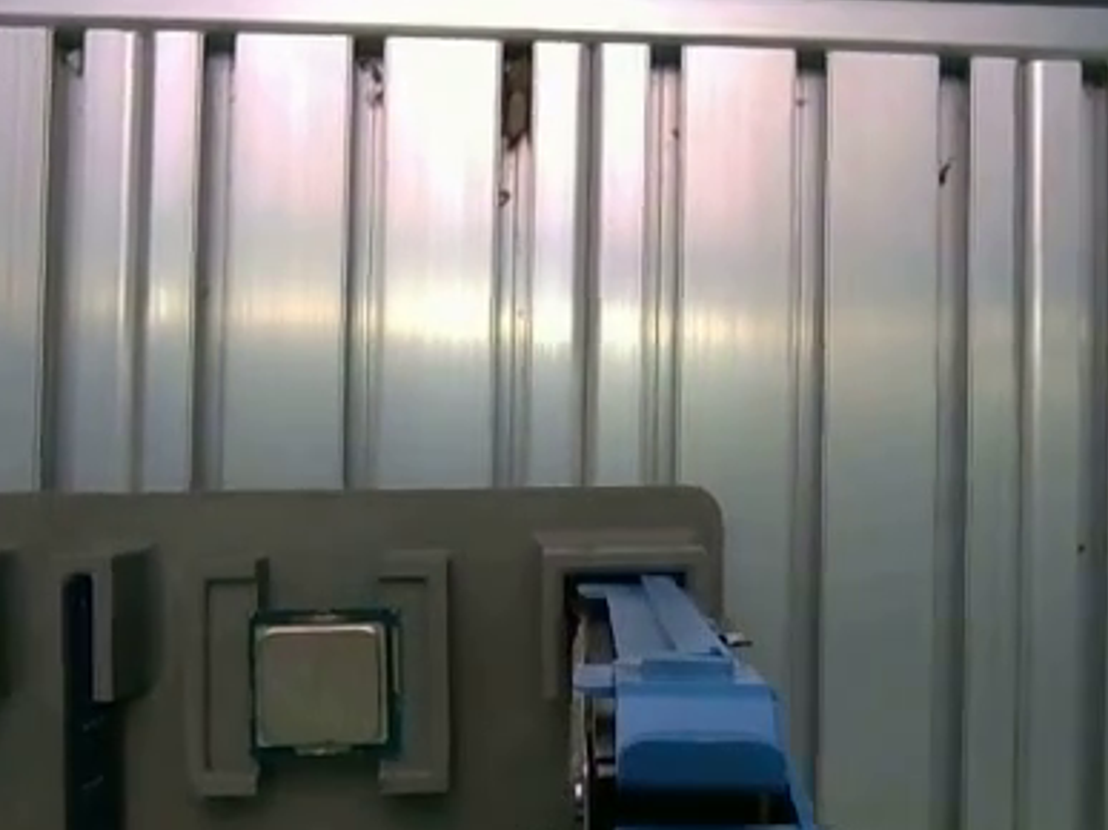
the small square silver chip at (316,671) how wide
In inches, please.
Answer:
1.3 inches
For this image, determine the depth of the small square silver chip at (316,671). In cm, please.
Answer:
28.0 centimetres
